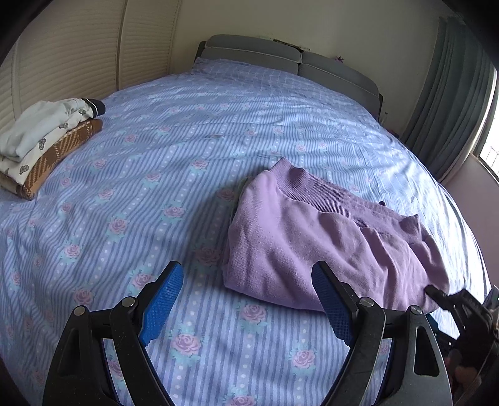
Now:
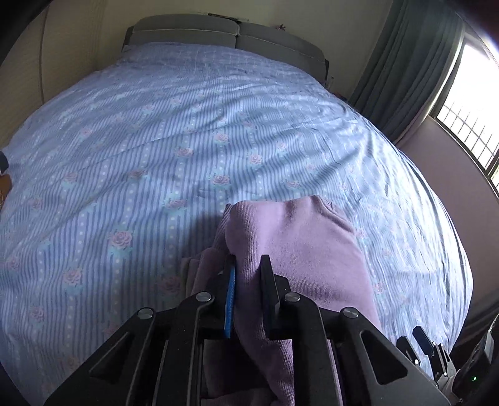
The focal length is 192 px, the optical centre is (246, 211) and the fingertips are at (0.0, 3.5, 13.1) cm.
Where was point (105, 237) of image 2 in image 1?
[188, 161]
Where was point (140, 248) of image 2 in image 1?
[211, 171]
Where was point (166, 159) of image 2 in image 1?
[238, 133]
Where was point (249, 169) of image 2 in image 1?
[295, 151]
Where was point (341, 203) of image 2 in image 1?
[365, 189]
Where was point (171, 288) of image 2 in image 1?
[226, 197]
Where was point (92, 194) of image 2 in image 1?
[182, 140]
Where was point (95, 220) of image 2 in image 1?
[182, 151]
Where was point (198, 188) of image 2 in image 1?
[258, 153]
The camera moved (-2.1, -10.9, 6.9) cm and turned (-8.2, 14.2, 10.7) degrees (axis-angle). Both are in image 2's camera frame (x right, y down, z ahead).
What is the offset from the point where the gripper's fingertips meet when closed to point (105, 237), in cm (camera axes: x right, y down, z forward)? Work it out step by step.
Same point in image 1: (188, 161)
Lens distortion: too large to triangulate
Estimated depth ≈ 15.0 cm
Right of the camera ≈ -13.8 cm
Down from the camera ≈ 2.6 cm
From the fingertips = (right, down, depth) - fingertips = (-13.8, 2.6, 15.0) - (0.0, 3.5, 13.1) = (-13.8, -0.9, 1.9) cm
Would the fingertips close on that exact spot? no
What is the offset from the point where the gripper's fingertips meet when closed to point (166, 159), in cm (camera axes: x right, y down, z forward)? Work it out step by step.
Same point in image 1: (238, 133)
Lens distortion: small
Without the rotation = (238, 133) rotated by (8.2, -14.2, -10.7) degrees = (167, 101)
Parallax in y = 101 - 159 = -58 px
Pixels from centre = 101 - 211 = -110 px
Depth = (focal length · move down - pixels from centre · move ahead) / parallax = (192 · (-10.9) - (-110) · 6.9) / (-58) = (-2092.8 - (-759)) / (-58) = -1333.8 / (-58) = 23.0 cm
Right of the camera ≈ -10.5 cm
Down from the camera ≈ -6.8 cm
From the fingertips = (right, down, depth) - fingertips = (-10.5, -6.8, 23.0) - (0.0, 3.5, 13.1) = (-10.5, -10.3, 9.9) cm
Would the fingertips close on that exact spot? no
